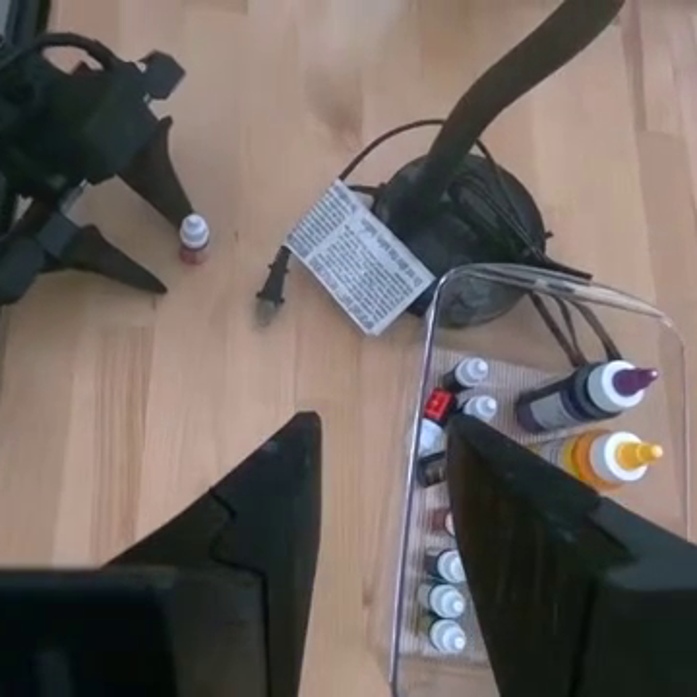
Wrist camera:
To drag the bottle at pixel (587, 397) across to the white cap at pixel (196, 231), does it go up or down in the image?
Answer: Up
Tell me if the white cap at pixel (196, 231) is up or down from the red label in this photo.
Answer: Up
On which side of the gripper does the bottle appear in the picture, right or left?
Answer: Right
